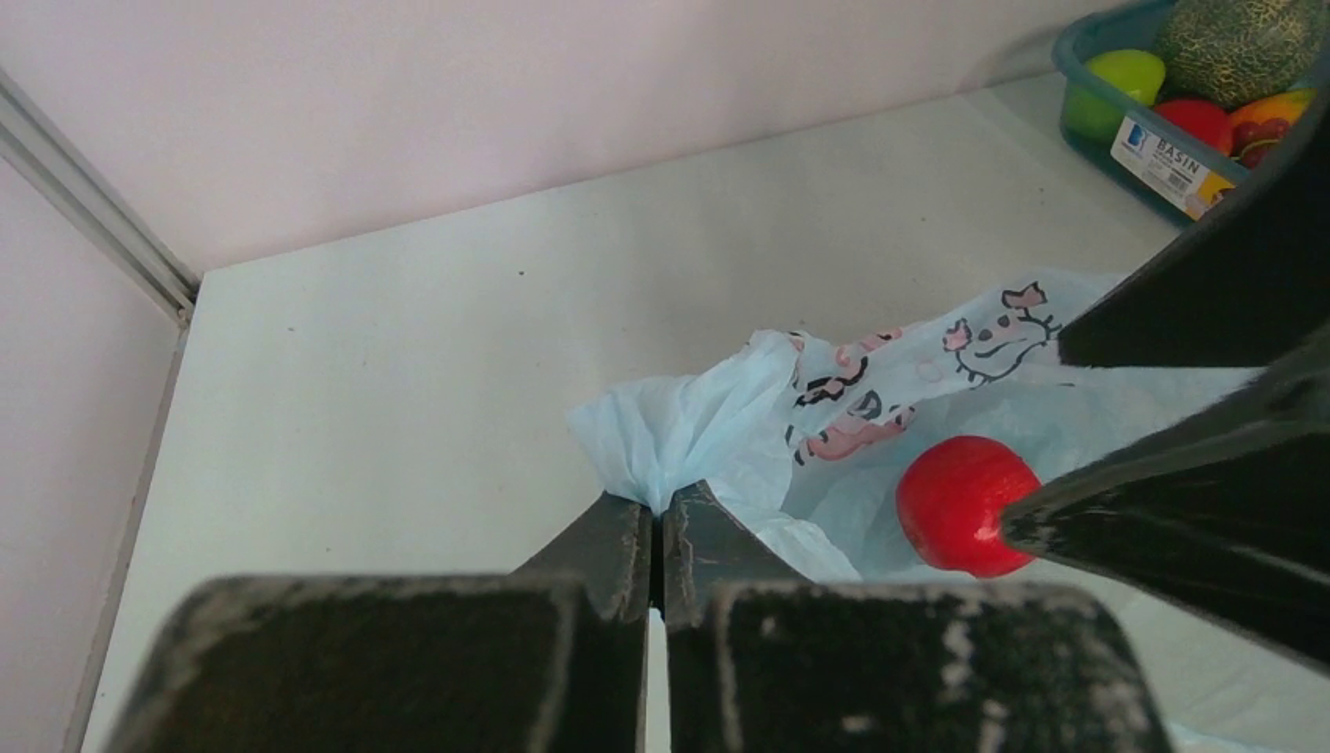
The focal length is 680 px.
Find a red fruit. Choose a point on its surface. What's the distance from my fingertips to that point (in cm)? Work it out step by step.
Where the fingertips would meet: at (662, 464), depth ~ 14.9 cm
Red fruit: at (966, 477), depth ~ 35.7 cm
Ahead = object depth - fingertip depth = 35.7 - 14.9 = 20.8 cm
Right of the fingertips ~ 15.9 cm
Down from the fingertips ~ 3.4 cm
Straight-line distance = sqrt(ahead**2 + right**2 + down**2) = sqrt(20.8**2 + 15.9**2 + 3.4**2) = 26.4 cm
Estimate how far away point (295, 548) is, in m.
0.467
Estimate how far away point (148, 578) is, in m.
0.464
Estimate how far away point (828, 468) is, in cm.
41.2
